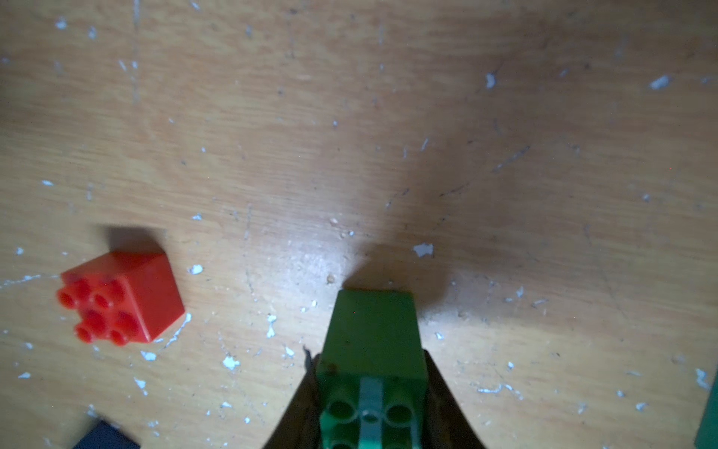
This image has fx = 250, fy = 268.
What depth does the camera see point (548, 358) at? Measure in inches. Approximately 4.2 inches.
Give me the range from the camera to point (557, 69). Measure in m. Approximately 0.074 metres.
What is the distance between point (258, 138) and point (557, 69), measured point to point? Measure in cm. Approximately 9.8 centimetres.
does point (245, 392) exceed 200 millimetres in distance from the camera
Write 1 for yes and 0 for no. 0
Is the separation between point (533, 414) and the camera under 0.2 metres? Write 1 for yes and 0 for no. 1
